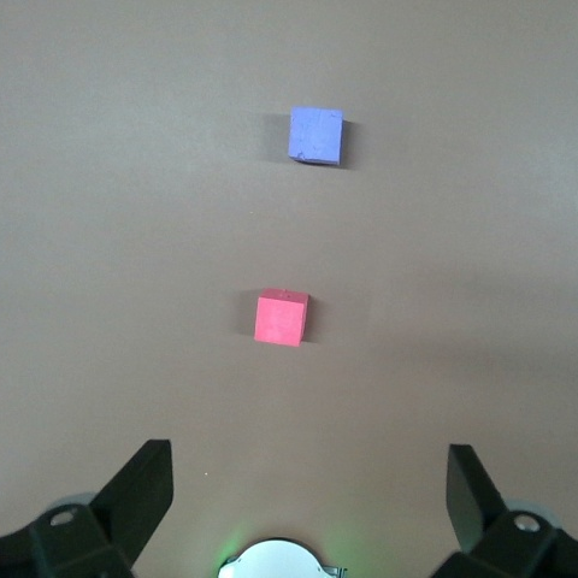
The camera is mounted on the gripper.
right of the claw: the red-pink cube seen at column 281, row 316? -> No.
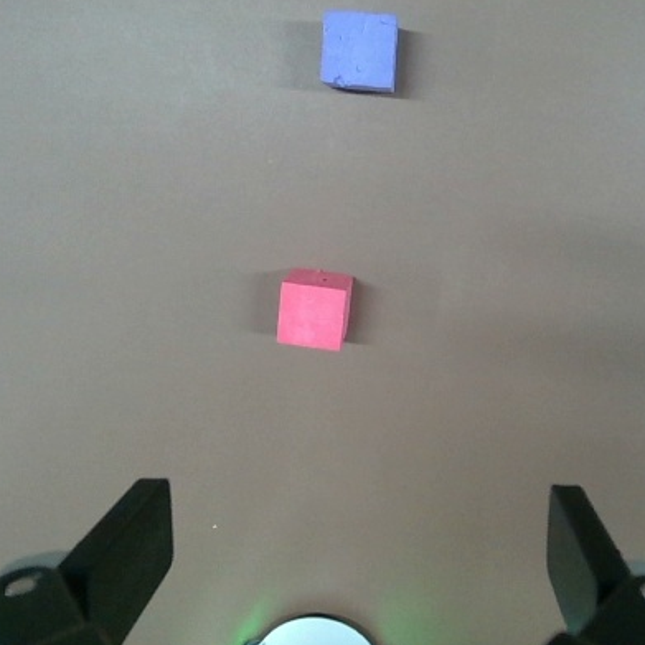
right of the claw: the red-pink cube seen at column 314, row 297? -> No.
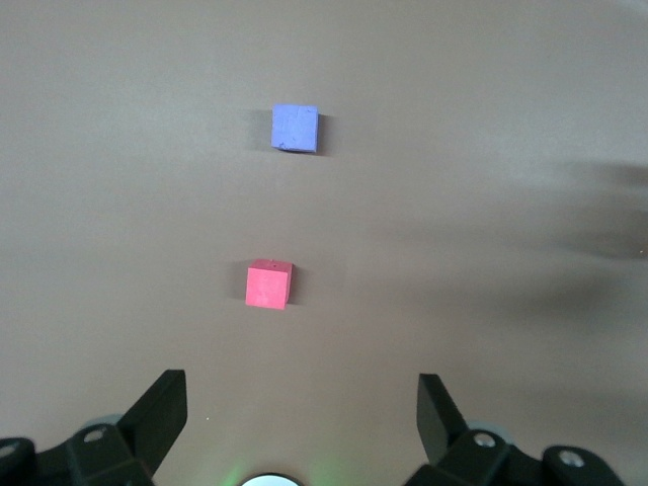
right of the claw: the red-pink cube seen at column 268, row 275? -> No.
